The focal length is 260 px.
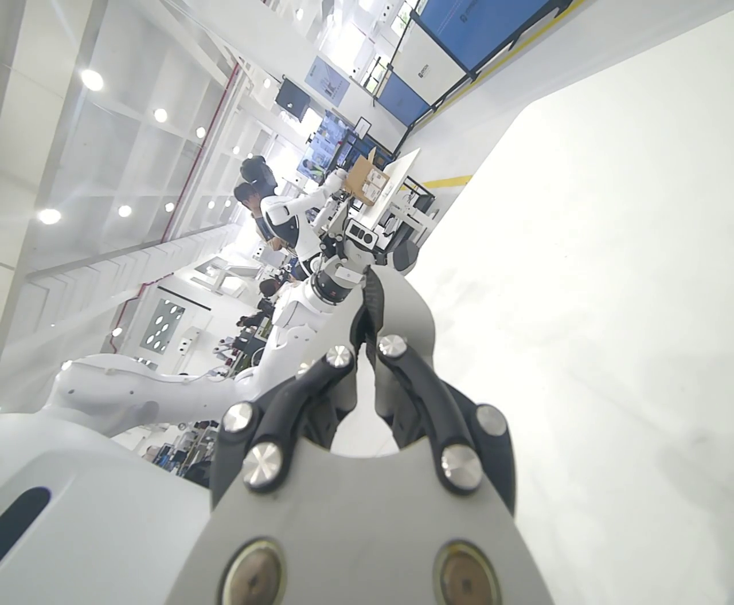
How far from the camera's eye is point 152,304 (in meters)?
4.712

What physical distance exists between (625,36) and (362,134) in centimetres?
345.1

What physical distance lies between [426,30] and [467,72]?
67.7 centimetres

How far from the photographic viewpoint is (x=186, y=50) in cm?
330.7

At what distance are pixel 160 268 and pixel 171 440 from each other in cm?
310.2

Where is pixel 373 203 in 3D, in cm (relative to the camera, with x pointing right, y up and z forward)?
(-7.3, 60.5, 191.3)

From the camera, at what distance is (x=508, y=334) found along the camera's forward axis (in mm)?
332

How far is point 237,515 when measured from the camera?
5.1cm

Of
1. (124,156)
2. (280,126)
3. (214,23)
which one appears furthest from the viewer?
(280,126)

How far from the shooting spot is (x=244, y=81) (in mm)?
4151

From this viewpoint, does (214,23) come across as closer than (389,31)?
Yes

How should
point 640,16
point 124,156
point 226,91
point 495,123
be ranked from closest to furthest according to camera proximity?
point 640,16, point 495,123, point 124,156, point 226,91

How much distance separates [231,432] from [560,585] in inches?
10.35

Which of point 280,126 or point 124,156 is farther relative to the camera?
point 280,126

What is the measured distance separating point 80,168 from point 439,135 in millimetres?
4457

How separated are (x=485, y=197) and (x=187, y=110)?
5.284m

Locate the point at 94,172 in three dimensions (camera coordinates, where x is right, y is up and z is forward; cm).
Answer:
(-359.9, 140.7, 317.9)

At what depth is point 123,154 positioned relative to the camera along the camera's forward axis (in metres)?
3.393

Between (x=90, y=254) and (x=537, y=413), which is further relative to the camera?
(x=90, y=254)

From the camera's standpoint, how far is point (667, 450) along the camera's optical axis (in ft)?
0.564

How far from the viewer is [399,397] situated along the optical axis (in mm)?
83

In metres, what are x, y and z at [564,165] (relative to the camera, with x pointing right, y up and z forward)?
(0.276, 0.181, 0.388)

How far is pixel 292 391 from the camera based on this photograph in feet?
0.242
